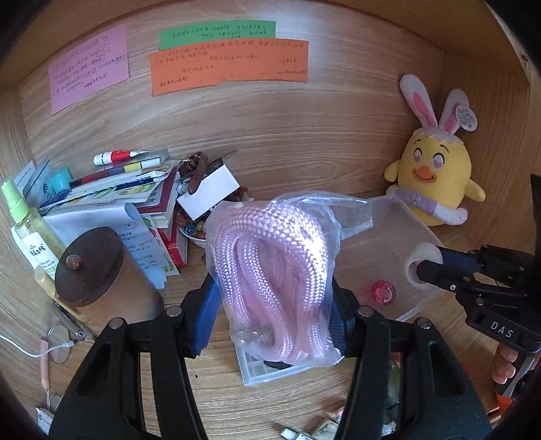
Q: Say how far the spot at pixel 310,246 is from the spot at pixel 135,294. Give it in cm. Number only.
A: 17.5
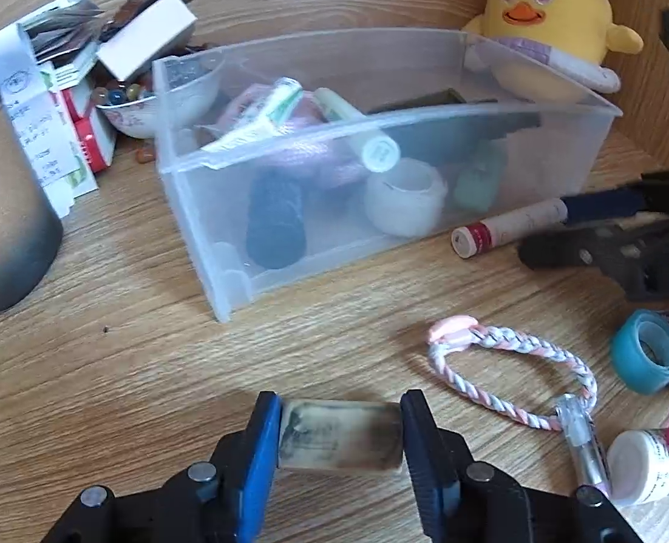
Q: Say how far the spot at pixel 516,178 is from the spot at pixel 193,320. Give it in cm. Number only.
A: 17.7
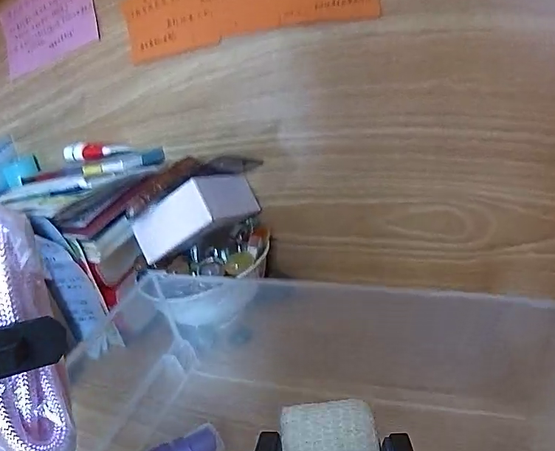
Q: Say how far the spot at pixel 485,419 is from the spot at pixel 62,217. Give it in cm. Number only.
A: 31.5
